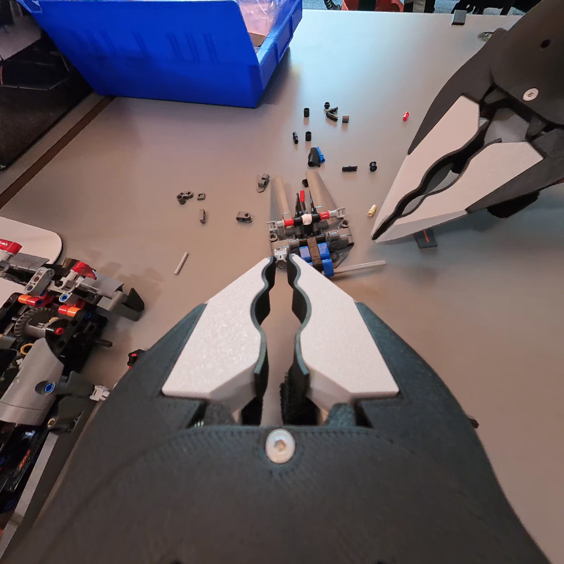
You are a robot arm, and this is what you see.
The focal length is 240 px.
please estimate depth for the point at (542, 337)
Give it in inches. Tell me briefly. 6.9 in from the camera.
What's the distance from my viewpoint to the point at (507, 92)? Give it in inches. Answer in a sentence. It's roughly 5.3 in from the lens.
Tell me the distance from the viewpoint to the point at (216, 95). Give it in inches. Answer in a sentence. The depth is 12.5 in.
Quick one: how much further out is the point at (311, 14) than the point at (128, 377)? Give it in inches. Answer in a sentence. The point at (311, 14) is farther by 14.5 in.
